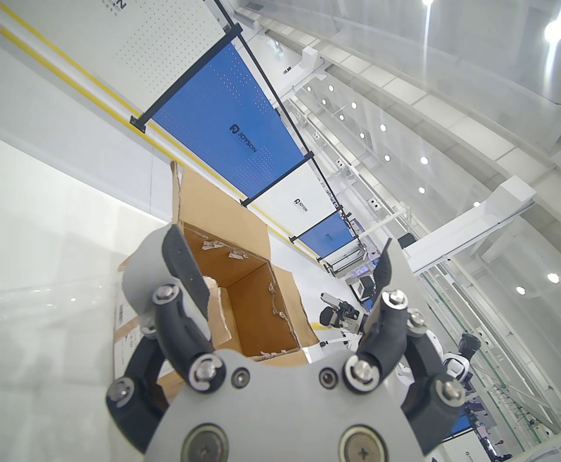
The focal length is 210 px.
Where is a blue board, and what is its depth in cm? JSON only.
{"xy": [221, 114], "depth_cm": 196.6}
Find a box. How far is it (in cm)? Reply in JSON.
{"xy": [257, 318], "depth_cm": 54.6}
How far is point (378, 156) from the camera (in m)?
9.137
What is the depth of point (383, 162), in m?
9.090
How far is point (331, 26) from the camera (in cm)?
829.1
